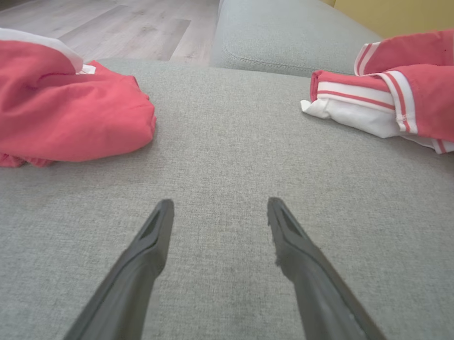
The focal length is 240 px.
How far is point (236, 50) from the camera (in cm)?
54.1
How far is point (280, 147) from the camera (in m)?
0.217
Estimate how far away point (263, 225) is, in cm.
16.2
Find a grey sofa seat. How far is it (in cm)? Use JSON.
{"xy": [285, 37], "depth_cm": 56.8}
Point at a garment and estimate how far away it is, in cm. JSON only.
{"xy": [38, 108], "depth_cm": 15.3}
